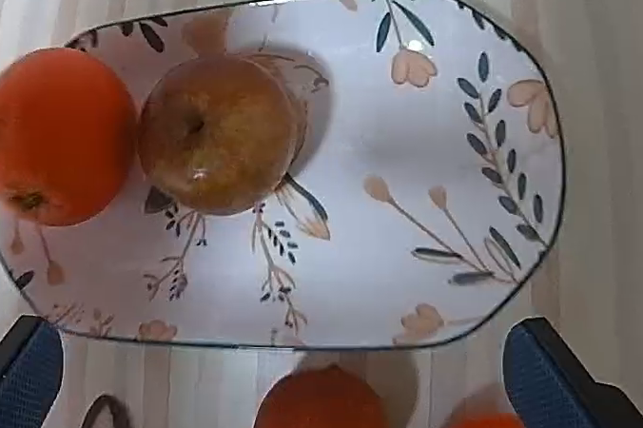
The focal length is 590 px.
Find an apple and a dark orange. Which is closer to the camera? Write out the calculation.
Apple: pixel (218, 130), depth ~ 22.2 cm
Dark orange: pixel (319, 427), depth ~ 20.0 cm
Depths: 20.0 < 22.2
Closer to the camera: dark orange
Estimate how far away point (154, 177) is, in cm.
23.2
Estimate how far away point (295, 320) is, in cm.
23.9
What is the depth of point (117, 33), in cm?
29.0
